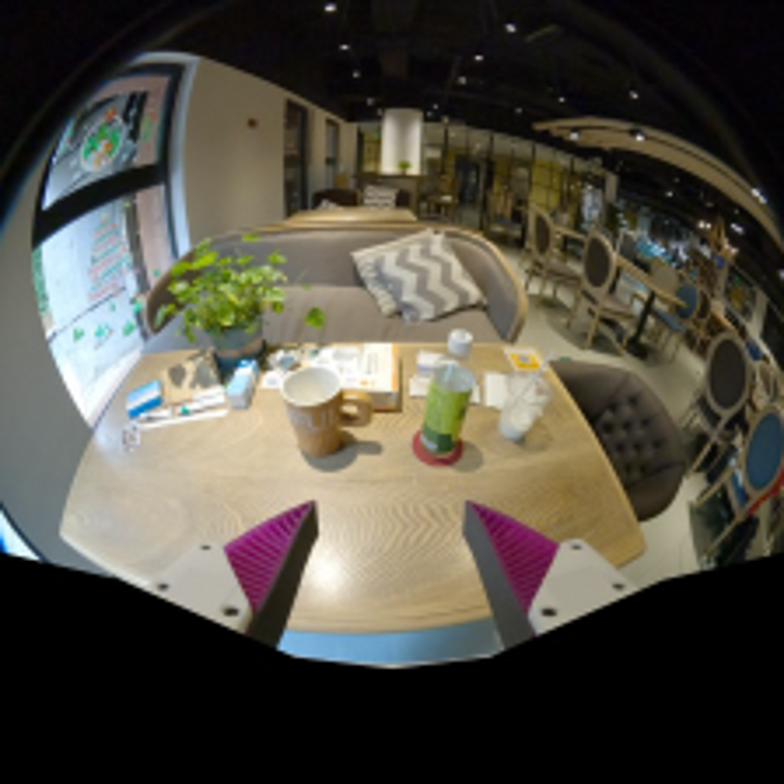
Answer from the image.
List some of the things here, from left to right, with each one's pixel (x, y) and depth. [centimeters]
1. blue small box: [148, 397], 51.6 cm
2. book: [190, 379], 57.9 cm
3. green potted plant: [225, 299], 52.0 cm
4. blue small box: [243, 383], 55.4 cm
5. brown mug: [313, 397], 47.2 cm
6. gray sofa: [320, 267], 144.8 cm
7. chevron pillow: [365, 260], 138.4 cm
8. book: [372, 369], 58.7 cm
9. chevron pillow: [372, 194], 331.1 cm
10. red coaster: [421, 453], 50.5 cm
11. chevron pillow: [425, 278], 127.1 cm
12. green plastic bottle: [449, 393], 40.2 cm
13. clear plastic cup: [526, 393], 48.0 cm
14. green potted plant: [614, 218], 424.1 cm
15. gray tufted armchair: [635, 428], 74.4 cm

